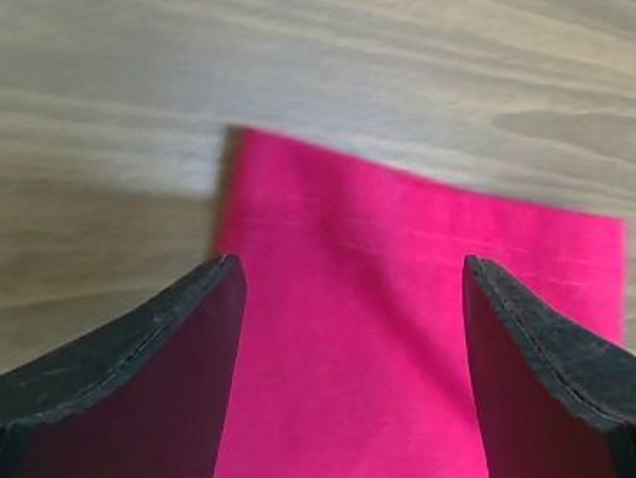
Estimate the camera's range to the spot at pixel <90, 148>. About 161 mm.
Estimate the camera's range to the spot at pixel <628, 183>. About 247 mm.
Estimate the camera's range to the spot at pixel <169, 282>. About 174 mm.
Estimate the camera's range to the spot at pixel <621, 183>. About 245 mm.
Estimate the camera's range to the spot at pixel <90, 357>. About 93 mm.
